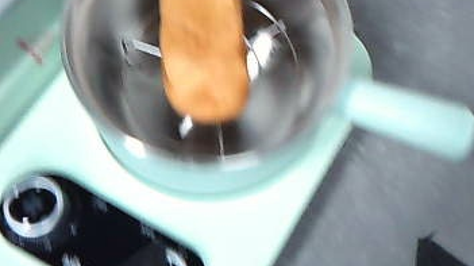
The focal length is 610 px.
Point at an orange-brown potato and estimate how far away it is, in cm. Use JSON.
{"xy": [205, 83], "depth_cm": 33.1}
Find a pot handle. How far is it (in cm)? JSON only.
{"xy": [436, 124], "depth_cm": 34.9}
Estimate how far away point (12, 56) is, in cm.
36.4
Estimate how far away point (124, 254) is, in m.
0.37
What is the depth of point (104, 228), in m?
0.37
